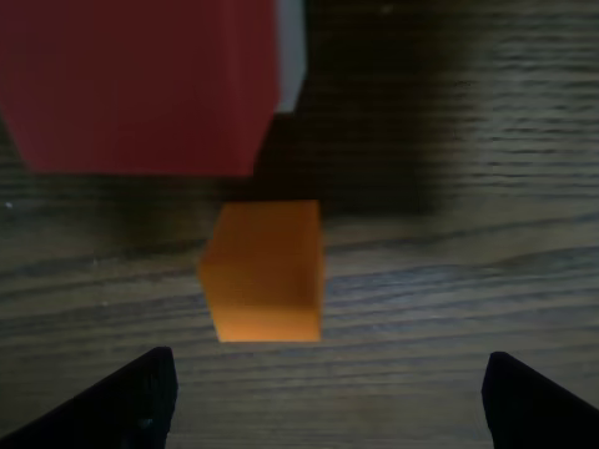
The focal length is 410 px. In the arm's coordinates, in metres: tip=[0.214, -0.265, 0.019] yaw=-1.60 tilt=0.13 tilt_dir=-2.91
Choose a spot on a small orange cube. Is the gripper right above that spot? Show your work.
Small orange cube: pixel (265, 272)
Spot straight below the gripper: (328, 282)
Gap right in the image ≈ -0.013 m
Gap up in the image ≈ 0.026 m
Image right, in the arm's axes = (cos(yaw), sin(yaw)) = (cos(-1.60), sin(-1.60)) = (-0.029, -1.000)
Image up, in the arm's axes = (-sin(yaw), cos(yaw)) = (1.000, -0.029)
Move = gap right × image right + gap up × image up = -0.013 × (-0.029, -1.000) + 0.026 × (1.000, -0.029) = (0.026, 0.012) m
Goal = tip + move = (0.214, -0.265) + (0.026, 0.012) = (0.240, -0.253) m
Distance to move = √(0.026² + 0.012²) = 0.029 m
Lined up (within 0.02 m)? 0.029 ≥ 0.02, so no
